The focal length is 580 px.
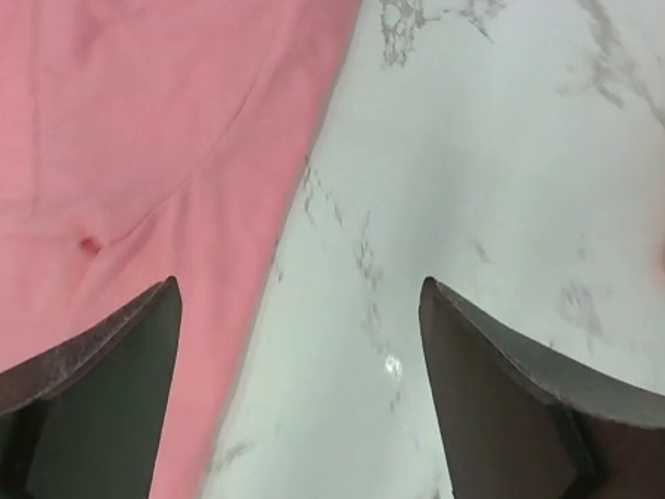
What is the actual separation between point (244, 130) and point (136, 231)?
7.9 centimetres

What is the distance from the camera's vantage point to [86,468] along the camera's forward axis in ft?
0.28

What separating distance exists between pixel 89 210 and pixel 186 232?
5.5cm

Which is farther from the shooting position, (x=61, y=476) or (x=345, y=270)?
(x=345, y=270)

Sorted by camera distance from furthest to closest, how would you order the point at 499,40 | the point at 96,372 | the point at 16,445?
the point at 499,40, the point at 96,372, the point at 16,445

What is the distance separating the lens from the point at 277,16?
29.6 centimetres

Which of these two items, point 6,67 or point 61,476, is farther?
point 6,67

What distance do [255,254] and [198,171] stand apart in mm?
53

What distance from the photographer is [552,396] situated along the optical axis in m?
0.08

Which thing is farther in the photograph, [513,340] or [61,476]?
[513,340]

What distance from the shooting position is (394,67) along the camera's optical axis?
0.29 m

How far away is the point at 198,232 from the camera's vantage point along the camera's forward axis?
0.989 ft

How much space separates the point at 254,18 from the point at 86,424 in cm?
25.7

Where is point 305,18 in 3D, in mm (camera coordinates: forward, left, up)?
(295, 14, 121)

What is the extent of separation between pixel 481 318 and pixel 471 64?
0.690ft

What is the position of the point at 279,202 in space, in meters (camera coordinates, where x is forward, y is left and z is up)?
(0.299, 0.028, 0.024)

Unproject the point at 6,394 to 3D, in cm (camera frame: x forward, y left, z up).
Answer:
(7.8, 4.5, -2.0)

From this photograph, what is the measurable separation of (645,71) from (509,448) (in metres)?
0.27

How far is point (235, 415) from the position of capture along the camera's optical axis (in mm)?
304

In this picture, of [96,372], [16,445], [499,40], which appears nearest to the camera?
[16,445]

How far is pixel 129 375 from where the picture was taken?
0.11 metres

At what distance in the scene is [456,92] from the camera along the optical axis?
29.4 cm

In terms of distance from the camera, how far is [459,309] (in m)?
0.12
